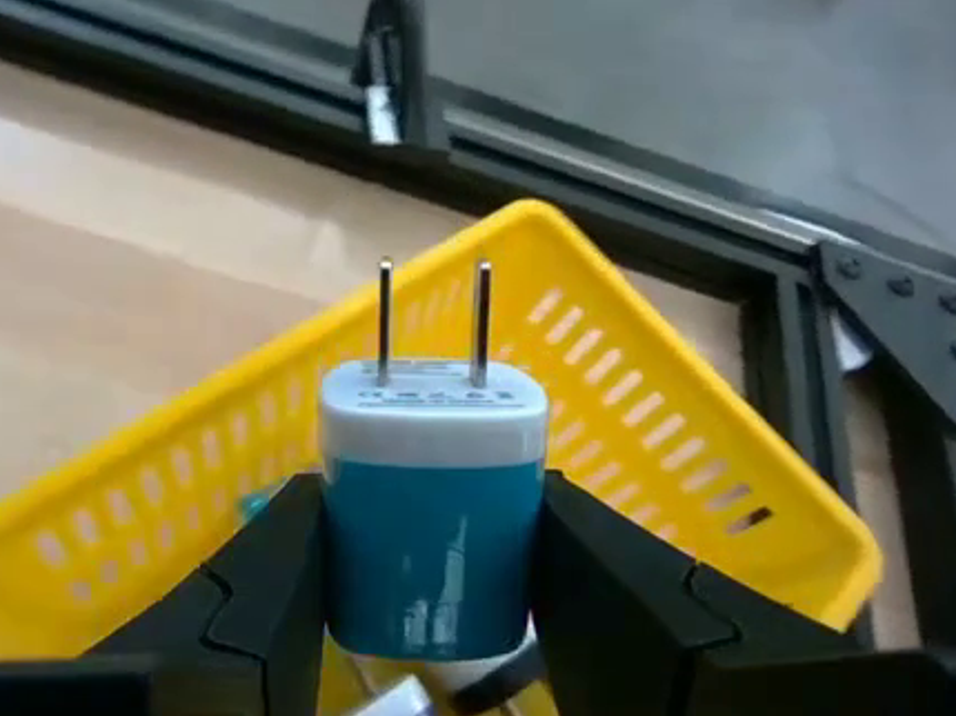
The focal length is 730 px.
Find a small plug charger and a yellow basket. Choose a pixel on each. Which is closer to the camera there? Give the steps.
Small plug charger: at (432, 421), depth ≈ 8.9 cm
Yellow basket: at (76, 552), depth ≈ 13.6 cm
Comparison: 8.9 < 13.6
Answer: small plug charger
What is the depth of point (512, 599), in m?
0.095
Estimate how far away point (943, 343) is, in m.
0.242
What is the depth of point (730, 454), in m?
0.171
